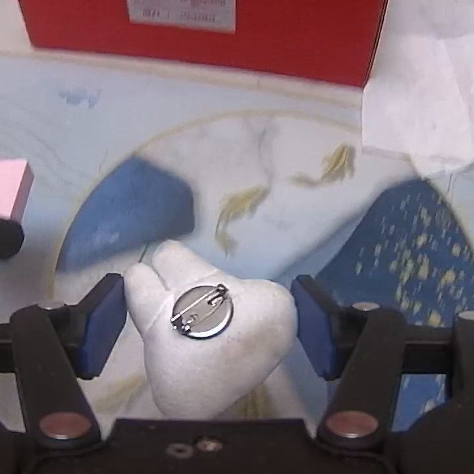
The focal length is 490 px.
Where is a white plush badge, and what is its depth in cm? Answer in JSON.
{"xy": [197, 378], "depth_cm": 12.1}
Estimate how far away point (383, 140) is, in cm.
31.9
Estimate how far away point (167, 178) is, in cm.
30.5
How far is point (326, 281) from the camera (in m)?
0.257
